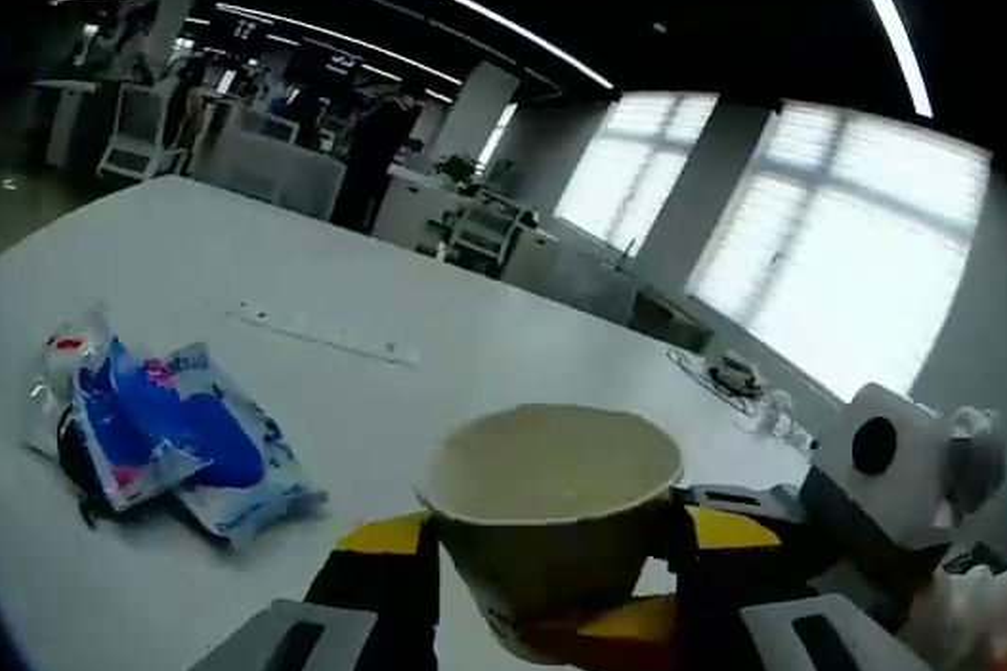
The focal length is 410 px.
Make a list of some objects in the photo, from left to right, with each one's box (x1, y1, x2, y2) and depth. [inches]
blue plastic snack bag: [164, 344, 325, 547], 9.1 in
white office chair: [201, 128, 346, 220], 32.6 in
white power strip: [224, 302, 418, 365], 19.1 in
white office chair: [229, 105, 298, 143], 69.4 in
green potted plant: [434, 153, 478, 197], 135.7 in
white office chair: [445, 193, 522, 275], 130.4 in

